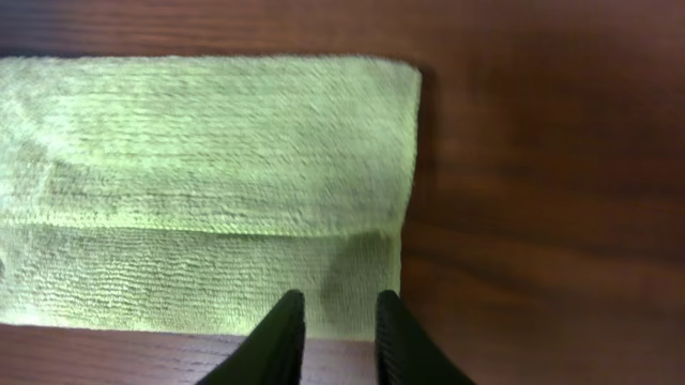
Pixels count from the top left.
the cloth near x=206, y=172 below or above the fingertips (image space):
above
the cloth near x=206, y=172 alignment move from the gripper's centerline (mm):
left: 50 / up: 23
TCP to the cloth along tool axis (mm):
49
